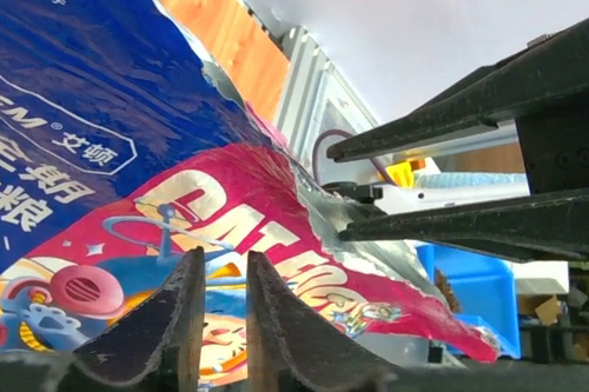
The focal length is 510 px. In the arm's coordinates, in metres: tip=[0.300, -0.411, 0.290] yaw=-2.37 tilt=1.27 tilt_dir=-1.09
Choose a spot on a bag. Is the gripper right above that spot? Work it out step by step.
Bag: pixel (2, 141)
Going straight down, the gripper lands at: (94, 277)
Gap right in the picture ≈ -0.052 m
Gap up in the picture ≈ 0.034 m
Picture right, in the arm's axes = (cos(yaw), sin(yaw)) = (cos(-2.37), sin(-2.37)) = (-0.717, -0.697)
Picture up, in the arm's axes = (-sin(yaw), cos(yaw)) = (0.697, -0.717)
Move = gap right * picture right + gap up * picture up = -0.052 * (-0.717, -0.697) + 0.034 * (0.697, -0.717) = (0.061, 0.012) m
Target = tip + move = (0.300, -0.411) + (0.061, 0.012) = (0.361, -0.399) m
Length of the move = sqrt(0.061^2 + 0.012^2) = 0.062 m
Lined up (within 0.02 m)? 0.062 >= 0.02, so no
